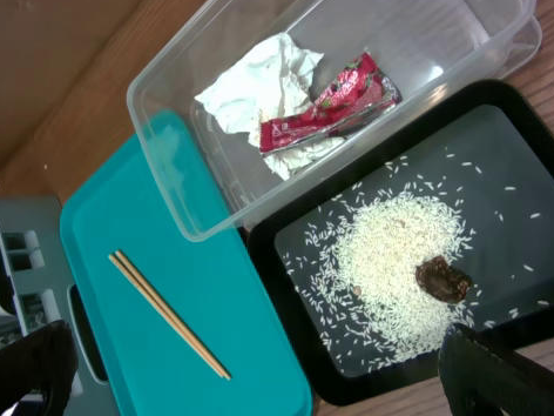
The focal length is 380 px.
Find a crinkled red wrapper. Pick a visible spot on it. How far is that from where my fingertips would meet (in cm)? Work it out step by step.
Where the fingertips would meet: at (255, 342), depth ≈ 9.5 cm
Crinkled red wrapper: at (359, 96), depth ≈ 35.1 cm
Ahead = object depth - fingertip depth = 35.1 - 9.5 = 25.6 cm
Right of the fingertips ≈ 9.6 cm
Down from the fingertips ≈ -13.2 cm
Total distance = sqrt(ahead^2 + right^2 + down^2) = sqrt(25.6^2 + 9.6^2 + (-13.2)^2) = 30.4 cm
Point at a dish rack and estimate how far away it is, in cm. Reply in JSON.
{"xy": [15, 222], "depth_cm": 56.2}
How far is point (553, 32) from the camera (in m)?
0.295
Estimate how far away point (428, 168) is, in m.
0.337
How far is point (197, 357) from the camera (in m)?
0.474
